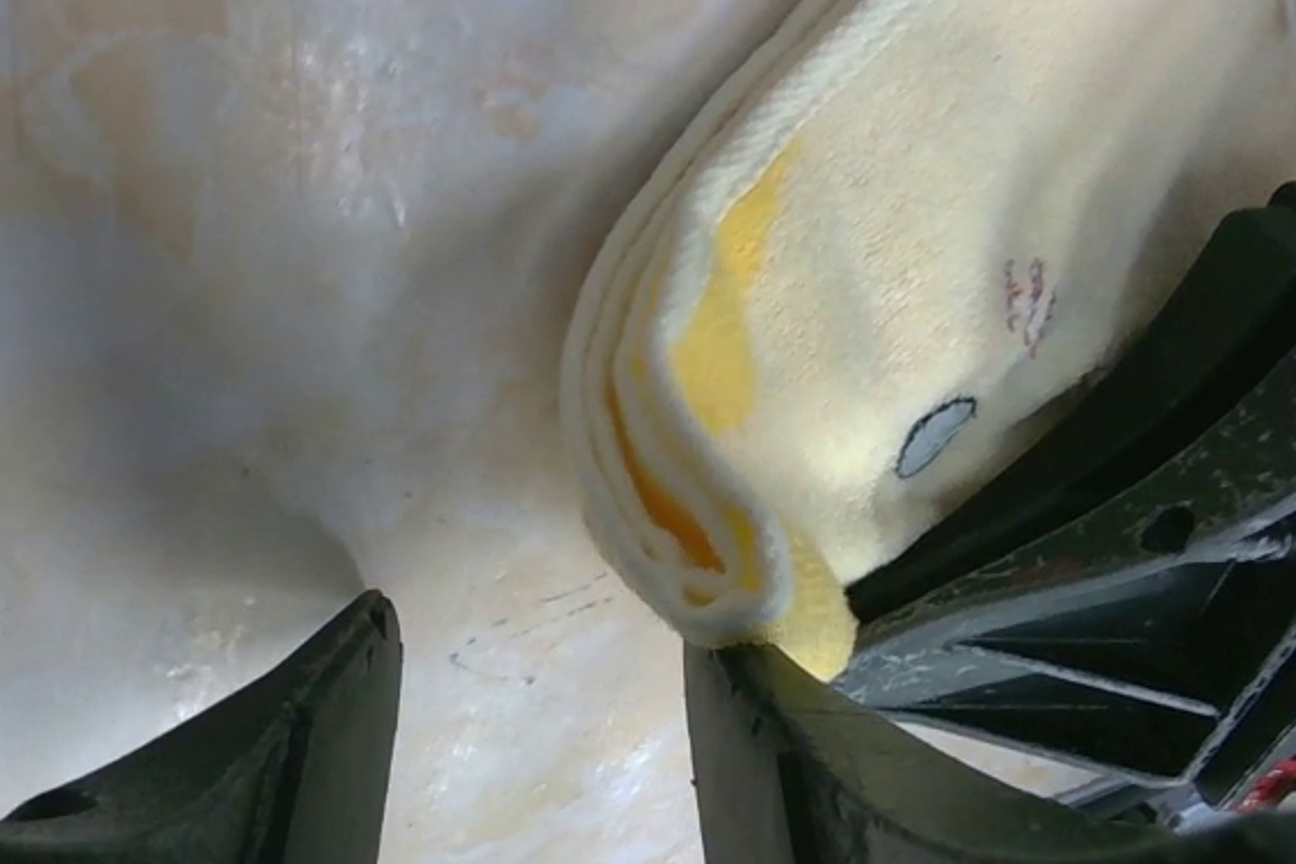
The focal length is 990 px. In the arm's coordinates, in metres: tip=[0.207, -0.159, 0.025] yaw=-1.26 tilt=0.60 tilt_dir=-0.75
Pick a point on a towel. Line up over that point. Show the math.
Towel: pixel (938, 195)
Going straight down, the gripper lands at: (484, 557)
Error right in the image: about 0.076 m
Error up in the image: about 0.051 m
Image right, in the arm's axes = (cos(yaw), sin(yaw)) = (cos(-1.26), sin(-1.26)) = (0.306, -0.952)
Image up, in the arm's axes = (-sin(yaw), cos(yaw)) = (0.952, 0.306)
Move = error right * image right + error up * image up = 0.076 * (0.306, -0.952) + 0.051 * (0.952, 0.306) = (0.072, -0.057) m
Goal = tip + move = (0.207, -0.159) + (0.072, -0.057) = (0.279, -0.216) m
Length of the move = sqrt(0.072^2 + (-0.057)^2) = 0.092 m
Lined up before moving (within 0.02 m)? 0.092 >= 0.02, so no
